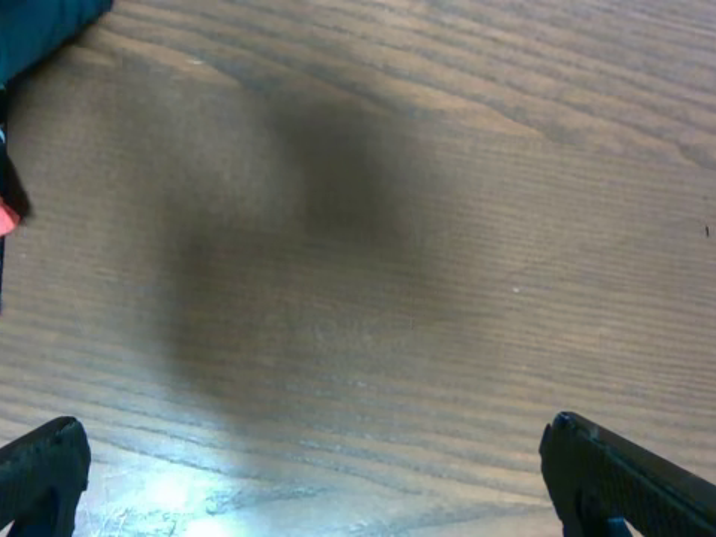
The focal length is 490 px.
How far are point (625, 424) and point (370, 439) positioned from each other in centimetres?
12.6

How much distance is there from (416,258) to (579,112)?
0.126 m

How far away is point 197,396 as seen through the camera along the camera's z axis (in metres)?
0.205

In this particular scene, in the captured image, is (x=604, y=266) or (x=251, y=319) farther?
(x=604, y=266)

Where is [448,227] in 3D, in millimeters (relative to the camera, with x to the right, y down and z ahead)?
(44, -20, 244)

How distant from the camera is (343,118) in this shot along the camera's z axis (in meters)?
0.243

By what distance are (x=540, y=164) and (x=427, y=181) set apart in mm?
63

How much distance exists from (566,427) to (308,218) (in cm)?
16.0

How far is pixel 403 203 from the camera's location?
24.1 cm

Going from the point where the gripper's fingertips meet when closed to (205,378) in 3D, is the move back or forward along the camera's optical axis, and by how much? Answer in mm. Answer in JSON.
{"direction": "forward", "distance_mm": 112}

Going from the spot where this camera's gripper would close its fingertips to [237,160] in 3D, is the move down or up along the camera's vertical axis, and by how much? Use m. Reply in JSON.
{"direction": "up", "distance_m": 0.086}

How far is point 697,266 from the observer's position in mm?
268

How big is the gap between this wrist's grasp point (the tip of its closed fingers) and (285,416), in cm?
12.3

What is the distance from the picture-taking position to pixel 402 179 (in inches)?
9.58

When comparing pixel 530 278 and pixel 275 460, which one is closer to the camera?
pixel 275 460

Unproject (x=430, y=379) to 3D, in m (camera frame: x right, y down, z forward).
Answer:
(0.033, 0.051, 0.228)

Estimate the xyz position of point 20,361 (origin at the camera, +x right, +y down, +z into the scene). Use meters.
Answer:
(-0.143, 0.040, 0.192)

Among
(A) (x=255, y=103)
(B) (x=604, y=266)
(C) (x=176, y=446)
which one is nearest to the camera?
(C) (x=176, y=446)

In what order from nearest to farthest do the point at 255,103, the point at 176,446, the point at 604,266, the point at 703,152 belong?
the point at 176,446, the point at 255,103, the point at 604,266, the point at 703,152

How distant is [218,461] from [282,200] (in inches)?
4.74

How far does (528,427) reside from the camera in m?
0.233

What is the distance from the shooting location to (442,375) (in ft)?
0.752

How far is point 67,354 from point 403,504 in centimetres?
16.0

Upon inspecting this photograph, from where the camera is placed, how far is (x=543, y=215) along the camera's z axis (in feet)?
0.839

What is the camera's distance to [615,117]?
276 mm

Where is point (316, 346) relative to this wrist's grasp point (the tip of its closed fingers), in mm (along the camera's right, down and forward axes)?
(-10, 2, 125)

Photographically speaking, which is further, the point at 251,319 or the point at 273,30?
the point at 273,30
